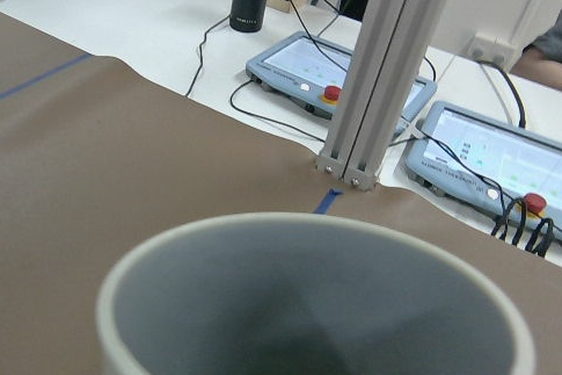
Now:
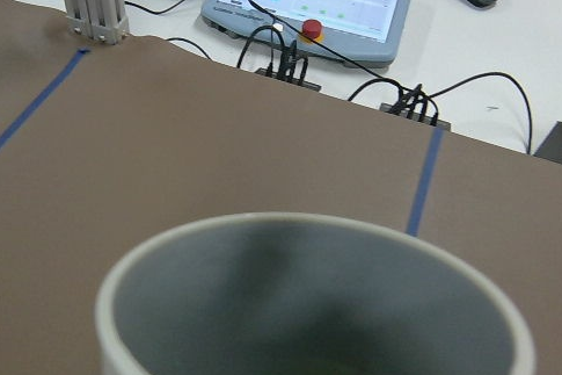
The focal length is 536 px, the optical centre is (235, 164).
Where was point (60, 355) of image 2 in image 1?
out of view
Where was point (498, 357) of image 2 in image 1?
on the gripper
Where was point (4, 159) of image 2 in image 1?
hidden
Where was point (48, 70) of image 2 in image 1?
[302, 206]
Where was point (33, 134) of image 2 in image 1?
hidden
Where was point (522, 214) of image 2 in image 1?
out of view
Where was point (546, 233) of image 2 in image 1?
out of view
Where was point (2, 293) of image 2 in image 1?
out of view
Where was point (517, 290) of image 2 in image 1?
out of view
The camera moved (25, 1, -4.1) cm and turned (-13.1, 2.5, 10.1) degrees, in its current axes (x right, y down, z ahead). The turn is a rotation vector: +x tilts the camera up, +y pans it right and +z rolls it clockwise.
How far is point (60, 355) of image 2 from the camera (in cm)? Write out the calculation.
In image 1: out of view, so can't triangulate
Estimated depth ≈ 40.1 cm
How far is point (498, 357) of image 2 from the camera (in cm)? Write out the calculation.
In image 1: it moves with the camera, so can't triangulate
Estimated depth ≈ 11.5 cm
